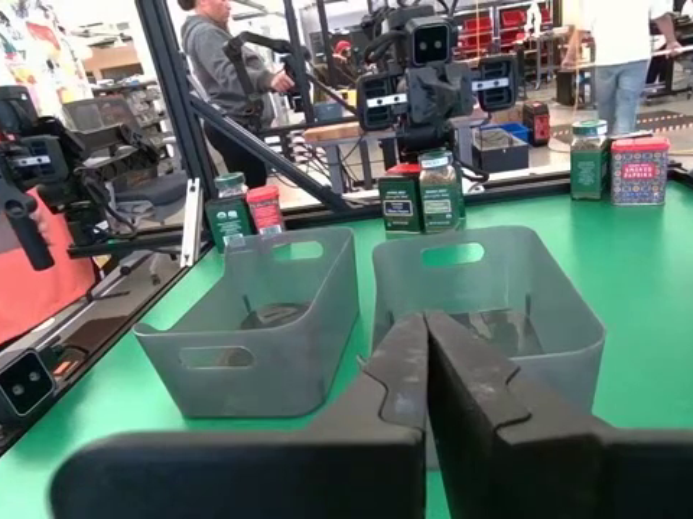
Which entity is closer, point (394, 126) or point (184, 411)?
point (184, 411)

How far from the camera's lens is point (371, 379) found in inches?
2.82

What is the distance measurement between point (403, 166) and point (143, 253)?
45.0cm

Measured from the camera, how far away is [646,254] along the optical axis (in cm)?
49.4

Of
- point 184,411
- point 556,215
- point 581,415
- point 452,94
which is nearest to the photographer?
point 581,415

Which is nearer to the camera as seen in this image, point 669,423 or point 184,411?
point 669,423

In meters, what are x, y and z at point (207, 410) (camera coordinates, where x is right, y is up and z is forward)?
(-0.111, -0.121, 0.380)

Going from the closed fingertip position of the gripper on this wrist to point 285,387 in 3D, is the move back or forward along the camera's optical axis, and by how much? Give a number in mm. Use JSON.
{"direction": "forward", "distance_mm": 247}

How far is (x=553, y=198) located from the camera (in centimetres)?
71.2

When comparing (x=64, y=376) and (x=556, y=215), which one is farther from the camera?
(x=556, y=215)

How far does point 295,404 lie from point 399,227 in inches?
14.85

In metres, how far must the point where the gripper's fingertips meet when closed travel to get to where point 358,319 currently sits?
0.376

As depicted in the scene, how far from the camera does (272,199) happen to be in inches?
28.45

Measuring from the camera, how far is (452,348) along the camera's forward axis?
0.082 meters

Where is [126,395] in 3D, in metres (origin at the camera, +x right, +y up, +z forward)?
(-0.203, -0.126, 0.442)

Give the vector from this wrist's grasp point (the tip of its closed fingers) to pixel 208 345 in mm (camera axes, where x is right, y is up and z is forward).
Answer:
(-115, -44, 234)

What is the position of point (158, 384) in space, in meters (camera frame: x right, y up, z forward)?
(-0.177, -0.118, 0.450)

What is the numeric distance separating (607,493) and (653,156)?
693mm

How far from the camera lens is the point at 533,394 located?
0.065 metres

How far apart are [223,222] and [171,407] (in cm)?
35.7

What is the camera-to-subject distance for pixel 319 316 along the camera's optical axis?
1.156 ft

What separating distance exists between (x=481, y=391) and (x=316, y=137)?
7.058ft

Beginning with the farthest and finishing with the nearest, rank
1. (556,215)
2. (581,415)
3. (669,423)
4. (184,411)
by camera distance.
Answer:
1. (556,215)
2. (184,411)
3. (669,423)
4. (581,415)

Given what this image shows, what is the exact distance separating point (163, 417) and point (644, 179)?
2.096 ft

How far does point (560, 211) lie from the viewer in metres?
0.654

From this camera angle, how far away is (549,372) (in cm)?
24.9

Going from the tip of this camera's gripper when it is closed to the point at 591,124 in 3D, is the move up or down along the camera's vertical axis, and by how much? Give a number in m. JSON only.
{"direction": "up", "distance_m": 0.211}
